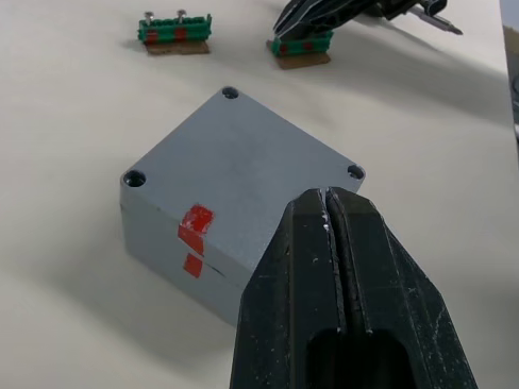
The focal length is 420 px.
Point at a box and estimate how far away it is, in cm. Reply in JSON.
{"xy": [172, 235], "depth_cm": 15.3}
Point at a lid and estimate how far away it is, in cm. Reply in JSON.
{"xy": [247, 158], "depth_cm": 17.2}
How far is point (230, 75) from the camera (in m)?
0.274
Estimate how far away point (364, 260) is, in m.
0.066
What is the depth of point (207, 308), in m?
0.177
